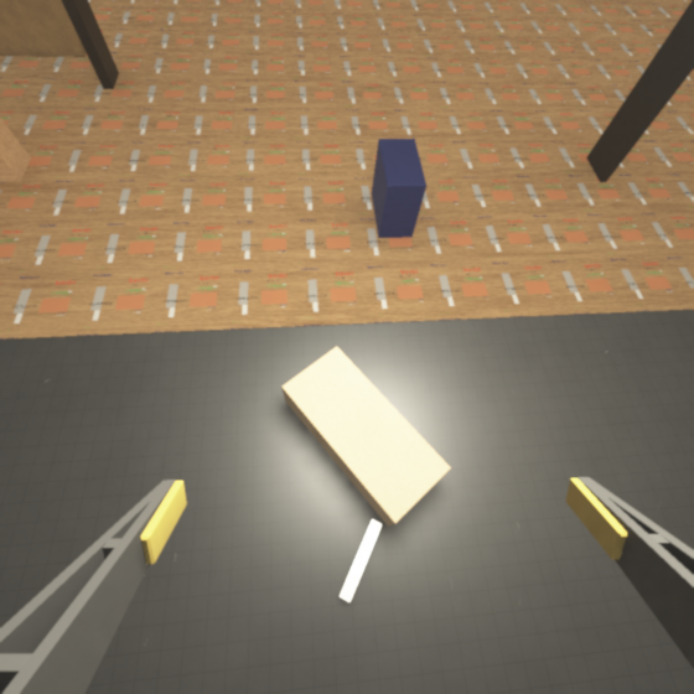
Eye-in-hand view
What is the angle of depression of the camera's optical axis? 62°
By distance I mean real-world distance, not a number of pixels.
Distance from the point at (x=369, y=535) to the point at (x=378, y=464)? 3.0 inches
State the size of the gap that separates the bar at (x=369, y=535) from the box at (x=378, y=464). 0.2 inches
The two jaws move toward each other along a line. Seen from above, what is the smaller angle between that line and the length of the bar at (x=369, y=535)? 63°
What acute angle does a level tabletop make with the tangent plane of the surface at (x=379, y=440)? 0°
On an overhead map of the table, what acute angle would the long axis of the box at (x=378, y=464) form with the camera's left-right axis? 49°
